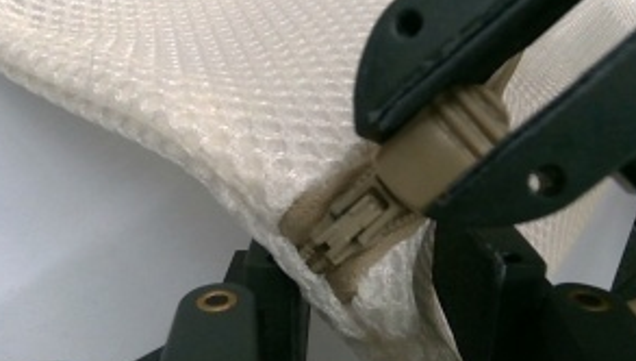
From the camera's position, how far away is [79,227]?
0.103 meters

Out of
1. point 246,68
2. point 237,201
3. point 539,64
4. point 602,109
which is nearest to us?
point 602,109

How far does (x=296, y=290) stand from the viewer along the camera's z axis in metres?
0.067

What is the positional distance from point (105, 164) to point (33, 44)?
33 mm

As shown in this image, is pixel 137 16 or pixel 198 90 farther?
pixel 137 16

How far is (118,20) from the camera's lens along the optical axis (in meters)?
0.102

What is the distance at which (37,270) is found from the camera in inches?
3.75

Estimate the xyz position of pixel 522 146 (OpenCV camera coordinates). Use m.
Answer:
(0.020, -0.003, 0.045)

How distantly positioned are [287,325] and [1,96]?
0.091 m

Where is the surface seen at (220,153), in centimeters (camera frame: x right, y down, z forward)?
(-1.4, -0.4, 6.9)

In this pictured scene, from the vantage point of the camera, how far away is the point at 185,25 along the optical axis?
105 mm

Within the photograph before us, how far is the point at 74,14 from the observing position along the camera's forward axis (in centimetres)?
10.0

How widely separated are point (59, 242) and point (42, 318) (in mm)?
16

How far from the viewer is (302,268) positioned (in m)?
0.062

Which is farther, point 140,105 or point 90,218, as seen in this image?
point 90,218

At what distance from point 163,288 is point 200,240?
0.014 m

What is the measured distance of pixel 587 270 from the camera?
0.507 ft

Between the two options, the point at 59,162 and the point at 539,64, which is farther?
the point at 539,64

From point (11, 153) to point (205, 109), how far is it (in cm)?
5.9

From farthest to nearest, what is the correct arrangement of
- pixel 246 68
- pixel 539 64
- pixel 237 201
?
pixel 539 64 → pixel 246 68 → pixel 237 201

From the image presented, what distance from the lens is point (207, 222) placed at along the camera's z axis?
0.115 m

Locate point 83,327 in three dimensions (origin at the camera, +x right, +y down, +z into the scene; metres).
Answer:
(-0.047, 0.029, 0.093)
